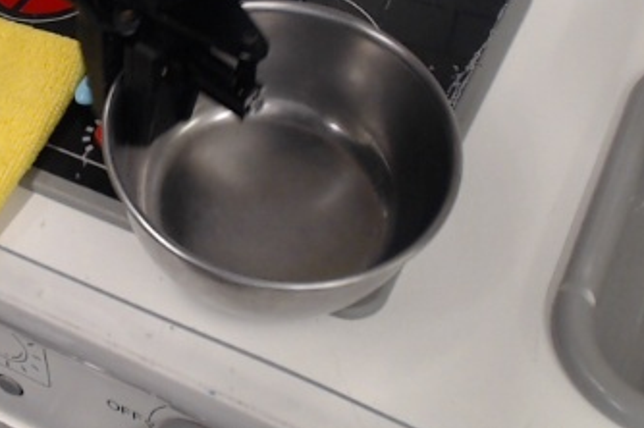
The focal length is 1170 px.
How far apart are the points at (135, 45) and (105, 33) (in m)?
0.02
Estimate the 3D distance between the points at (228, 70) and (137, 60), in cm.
3.1
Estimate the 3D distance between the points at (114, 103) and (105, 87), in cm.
1.2
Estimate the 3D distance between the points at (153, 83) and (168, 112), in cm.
3.2
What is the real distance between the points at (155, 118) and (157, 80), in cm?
2.0
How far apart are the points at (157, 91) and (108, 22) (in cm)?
3.2
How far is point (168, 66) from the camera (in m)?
0.39
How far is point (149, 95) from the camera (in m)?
0.40
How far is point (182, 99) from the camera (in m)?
0.42
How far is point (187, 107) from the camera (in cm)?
42.6
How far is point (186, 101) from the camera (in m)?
0.42
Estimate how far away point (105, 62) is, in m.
0.42
